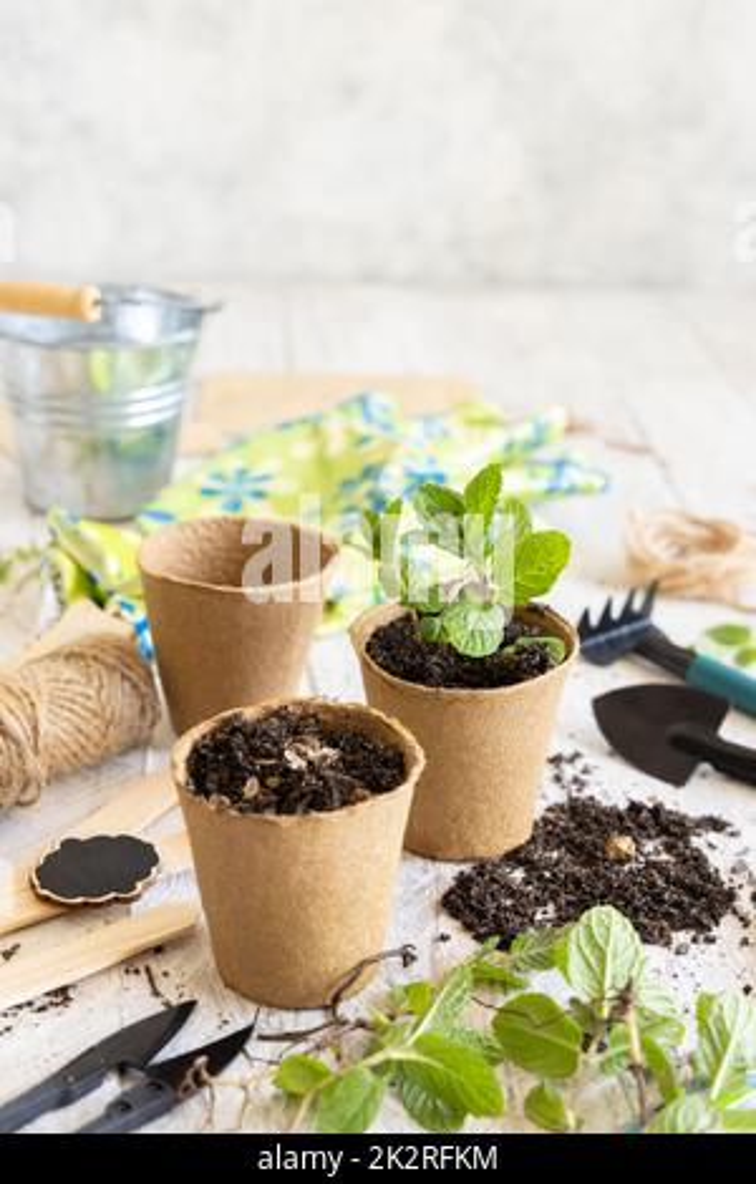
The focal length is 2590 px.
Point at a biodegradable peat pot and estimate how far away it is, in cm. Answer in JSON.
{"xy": [298, 872], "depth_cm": 78.0}
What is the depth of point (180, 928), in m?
0.829
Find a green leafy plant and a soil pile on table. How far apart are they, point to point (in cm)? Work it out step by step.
Green leafy plant: at (467, 563), depth ≈ 85.3 cm
Soil pile on table: at (601, 875), depth ≈ 86.8 cm
Offset across the image ≈ 11.4 cm
Depth offset = 86.8 − 85.3 = 1.5 cm
Total distance = √(offset across the image² + depth offset²) = √(11.4² + 1.5²) = 11.5 cm
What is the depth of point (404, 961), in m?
0.827
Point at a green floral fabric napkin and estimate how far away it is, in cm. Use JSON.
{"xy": [328, 479], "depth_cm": 118.8}
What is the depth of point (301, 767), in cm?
79.8
